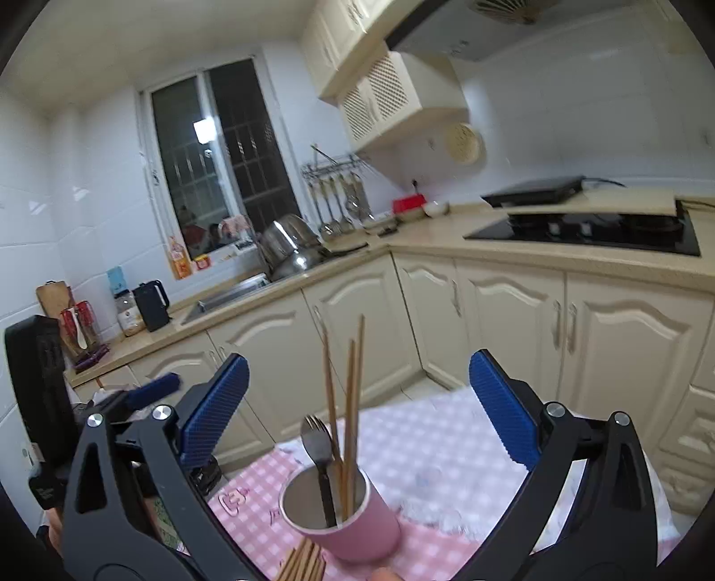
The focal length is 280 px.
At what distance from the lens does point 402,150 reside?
1.732 metres

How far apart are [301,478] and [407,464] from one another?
147 millimetres

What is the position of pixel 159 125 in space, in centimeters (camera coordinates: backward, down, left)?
(-123.8, -97.1, 130.6)

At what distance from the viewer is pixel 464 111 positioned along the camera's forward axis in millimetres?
1144

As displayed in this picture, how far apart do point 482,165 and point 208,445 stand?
1.461 m

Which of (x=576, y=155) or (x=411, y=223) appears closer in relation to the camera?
(x=576, y=155)

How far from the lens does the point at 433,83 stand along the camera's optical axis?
3.328ft

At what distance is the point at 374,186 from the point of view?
1792mm

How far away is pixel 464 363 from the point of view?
1.039 meters

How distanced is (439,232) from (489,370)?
1111 millimetres

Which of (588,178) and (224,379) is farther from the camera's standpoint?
(588,178)

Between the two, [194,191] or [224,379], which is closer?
[224,379]

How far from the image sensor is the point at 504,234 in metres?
0.776

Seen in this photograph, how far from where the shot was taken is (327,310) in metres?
1.154

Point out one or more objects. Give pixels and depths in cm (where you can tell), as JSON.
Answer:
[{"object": "pink cup", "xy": [358, 532]}, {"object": "pink checked cloth", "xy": [447, 447], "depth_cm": 28.3}, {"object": "black kettle", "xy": [152, 303], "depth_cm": 103.9}, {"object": "dark fork", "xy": [315, 440], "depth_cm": 20.7}]

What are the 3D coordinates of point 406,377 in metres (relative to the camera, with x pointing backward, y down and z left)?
(-1.370, 0.539, -0.245)

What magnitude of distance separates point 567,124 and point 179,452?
1258 millimetres

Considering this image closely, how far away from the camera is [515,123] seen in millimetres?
938
